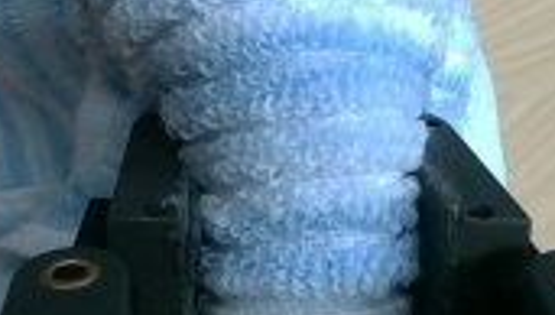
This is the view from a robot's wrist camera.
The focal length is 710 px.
Give the depth of the bunched towel seen at 267,4 relative to the camera. Answer in centimeters. No need to be exact.

8 centimetres

Q: distance between the surface at 186,37 and the surface at 30,313? Answer in centimeters. No need to be exact.

4 centimetres

